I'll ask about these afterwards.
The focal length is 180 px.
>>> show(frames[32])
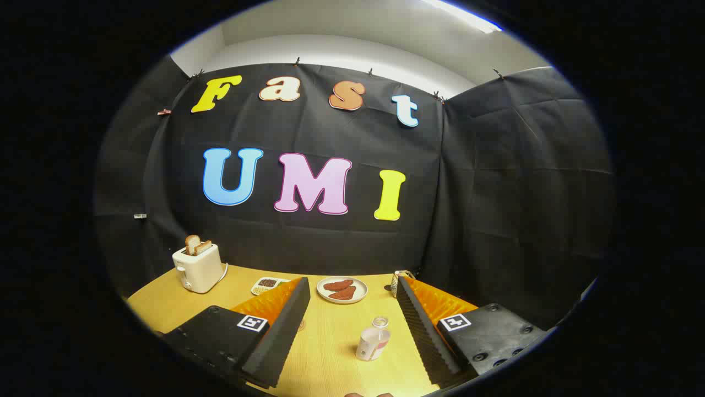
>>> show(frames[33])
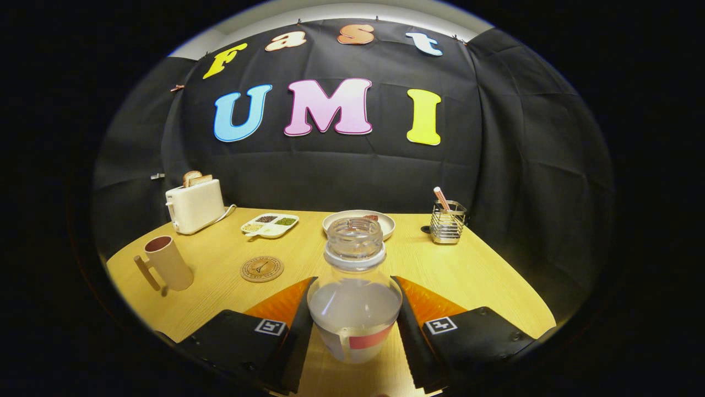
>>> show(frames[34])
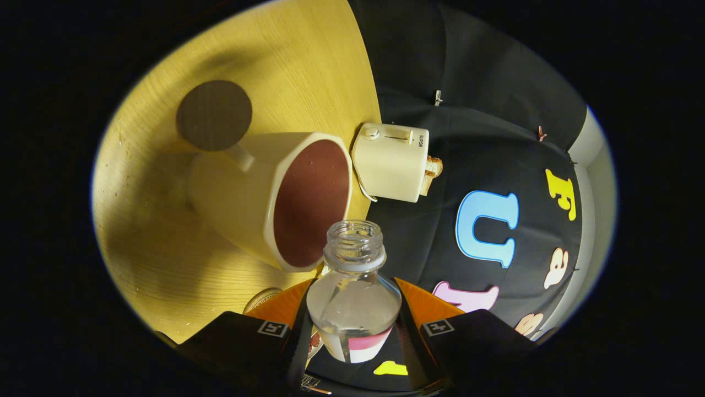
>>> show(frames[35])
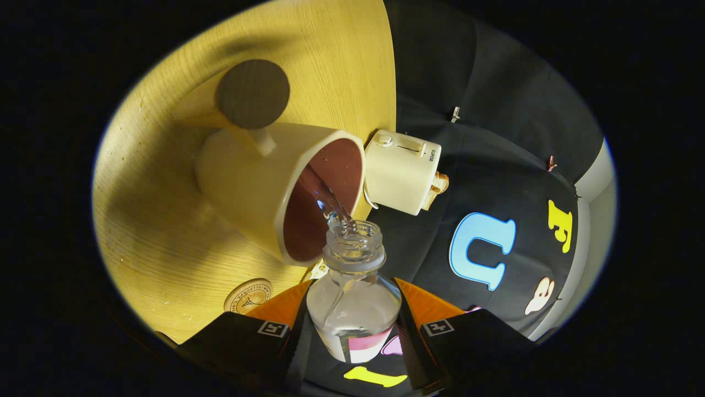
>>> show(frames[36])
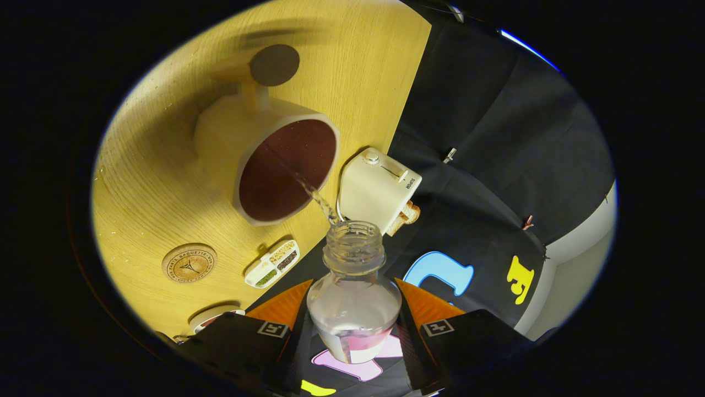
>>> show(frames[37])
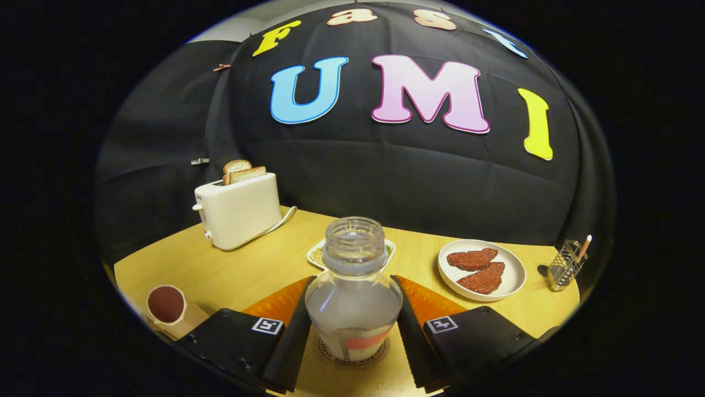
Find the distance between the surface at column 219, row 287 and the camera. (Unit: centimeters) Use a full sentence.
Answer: The distance from the camera to the surface at column 219, row 287 is 21.9 cm.
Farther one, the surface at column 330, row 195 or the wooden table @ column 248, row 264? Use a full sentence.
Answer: Given the surface at column 330, row 195 and the wooden table @ column 248, row 264, the farther one from the lens is the surface at column 330, row 195.
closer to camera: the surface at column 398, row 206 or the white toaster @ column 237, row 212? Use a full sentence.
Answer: For the surface at column 398, row 206 versus the white toaster @ column 237, row 212, closer to the camera is the white toaster @ column 237, row 212.
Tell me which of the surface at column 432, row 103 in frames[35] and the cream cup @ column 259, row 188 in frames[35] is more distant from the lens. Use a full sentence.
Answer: Given the surface at column 432, row 103 in frames[35] and the cream cup @ column 259, row 188 in frames[35], the farther one from the lens is the surface at column 432, row 103 in frames[35].
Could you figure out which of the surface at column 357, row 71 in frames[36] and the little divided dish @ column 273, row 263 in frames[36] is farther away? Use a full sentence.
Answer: Checking the surface at column 357, row 71 in frames[36] against the little divided dish @ column 273, row 263 in frames[36], the farther from the camera turns out to be the little divided dish @ column 273, row 263 in frames[36].
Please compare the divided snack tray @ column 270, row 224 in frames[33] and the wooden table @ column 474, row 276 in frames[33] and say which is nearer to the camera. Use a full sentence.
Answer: Weighing the divided snack tray @ column 270, row 224 in frames[33] against the wooden table @ column 474, row 276 in frames[33] for camera distance, the nearer is the wooden table.
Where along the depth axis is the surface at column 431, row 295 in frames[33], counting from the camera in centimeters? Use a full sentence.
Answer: The z-distance from the camera to the surface at column 431, row 295 in frames[33] is 10.3 cm.
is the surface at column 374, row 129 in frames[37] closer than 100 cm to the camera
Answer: Yes.
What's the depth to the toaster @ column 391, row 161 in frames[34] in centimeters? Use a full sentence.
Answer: The toaster @ column 391, row 161 in frames[34] has a depth from the camera of 34.6 cm.
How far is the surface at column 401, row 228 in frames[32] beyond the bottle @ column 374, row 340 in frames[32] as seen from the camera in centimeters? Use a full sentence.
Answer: The offset in depth of the surface at column 401, row 228 in frames[32] relative to the bottle @ column 374, row 340 in frames[32] is 70.2 cm.
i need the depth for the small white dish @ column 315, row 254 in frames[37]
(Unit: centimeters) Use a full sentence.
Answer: The camera depth at the small white dish @ column 315, row 254 in frames[37] is 34.0 cm.
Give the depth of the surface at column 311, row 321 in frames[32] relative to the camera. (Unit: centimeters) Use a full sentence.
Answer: The camera depth at the surface at column 311, row 321 in frames[32] is 42.6 cm.
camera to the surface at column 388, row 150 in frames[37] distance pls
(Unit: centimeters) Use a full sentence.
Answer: The surface at column 388, row 150 in frames[37] is at a depth of 47.7 cm.
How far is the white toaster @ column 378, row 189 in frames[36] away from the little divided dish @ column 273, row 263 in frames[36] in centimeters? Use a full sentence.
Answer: The white toaster @ column 378, row 189 in frames[36] and the little divided dish @ column 273, row 263 in frames[36] sit about 29.3 cm from each other.
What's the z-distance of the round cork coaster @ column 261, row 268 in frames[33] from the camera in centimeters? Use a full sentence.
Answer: The camera depth at the round cork coaster @ column 261, row 268 in frames[33] is 29.6 cm.
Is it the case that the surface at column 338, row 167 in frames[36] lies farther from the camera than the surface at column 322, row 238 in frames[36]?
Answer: No.
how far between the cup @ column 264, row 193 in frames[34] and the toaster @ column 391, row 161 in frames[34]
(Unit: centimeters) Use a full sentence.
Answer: As the crow flies, the cup @ column 264, row 193 in frames[34] to the toaster @ column 391, row 161 in frames[34] is 32.3 cm.
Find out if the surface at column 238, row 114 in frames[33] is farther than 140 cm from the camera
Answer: No.
